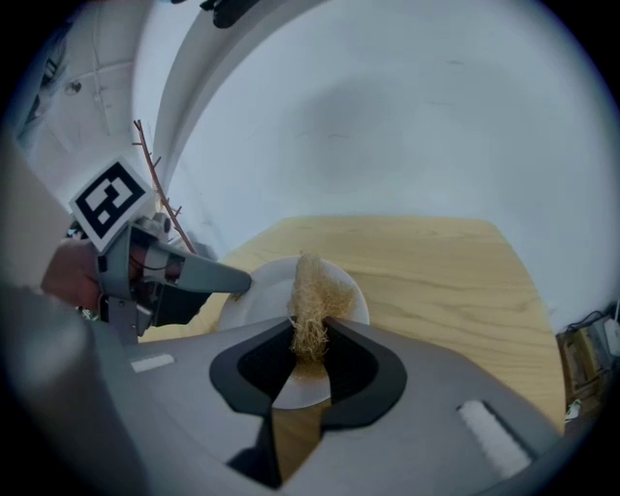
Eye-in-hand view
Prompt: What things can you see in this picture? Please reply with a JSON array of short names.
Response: ["white plate", "tan fibrous scrubber", "wooden table", "black-and-white square marker", "gripper in the foreground", "second gripper", "brown branch", "white wall"]

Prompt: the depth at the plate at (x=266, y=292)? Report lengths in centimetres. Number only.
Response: 16.3

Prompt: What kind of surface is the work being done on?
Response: It is being done on a light wooden table that stands against a white wall.

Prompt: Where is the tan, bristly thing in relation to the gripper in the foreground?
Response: It is between the black fingertips of the gripper.

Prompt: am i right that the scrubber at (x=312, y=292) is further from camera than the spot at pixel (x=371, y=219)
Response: No

